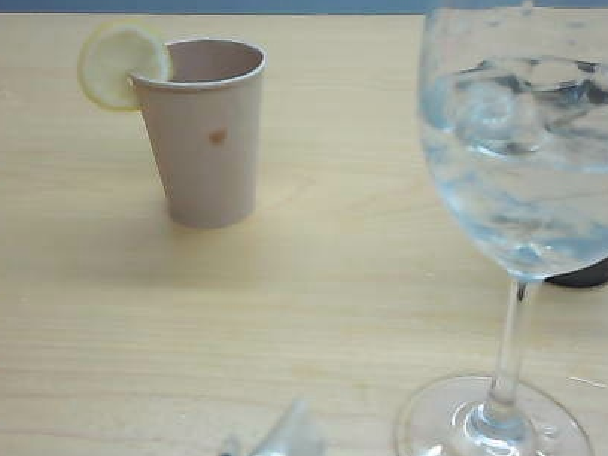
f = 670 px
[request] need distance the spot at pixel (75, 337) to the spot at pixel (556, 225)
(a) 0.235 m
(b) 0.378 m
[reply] a
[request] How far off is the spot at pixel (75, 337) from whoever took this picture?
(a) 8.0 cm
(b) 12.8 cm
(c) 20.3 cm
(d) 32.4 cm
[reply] d
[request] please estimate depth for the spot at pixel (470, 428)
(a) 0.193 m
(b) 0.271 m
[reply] b
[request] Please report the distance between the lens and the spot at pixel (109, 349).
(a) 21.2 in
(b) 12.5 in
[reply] b
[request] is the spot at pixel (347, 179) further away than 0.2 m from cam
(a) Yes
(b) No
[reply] a
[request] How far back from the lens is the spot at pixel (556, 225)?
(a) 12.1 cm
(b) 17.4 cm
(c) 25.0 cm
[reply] b
